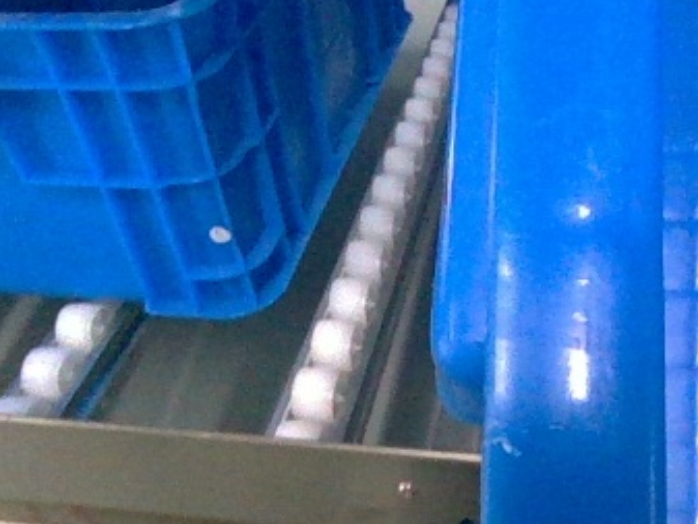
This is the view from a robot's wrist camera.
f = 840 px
Operator: how about the blue box at (106, 119), is it farther than 0.59m from the camera
True or false?
Robot: false
Operator: Give the depth of the roller shelf at (334, 315) relative to the camera. Report lengths in metres. Round it. Leave out the unit.
Robot: 0.48
Operator: Report the point-to-point distance between the point at (493, 450) and the point at (322, 473). Report lengths in metres. Round it. Leave out the unit.
Robot: 0.32
Operator: I want the one farther from the camera, the point at (44, 284) or the point at (288, 491).
Robot: point at (44, 284)
Operator: Tell me the distance from the viewpoint to the point at (164, 166). Report lengths in metres. Round it. Leave out the unit.
Robot: 0.40
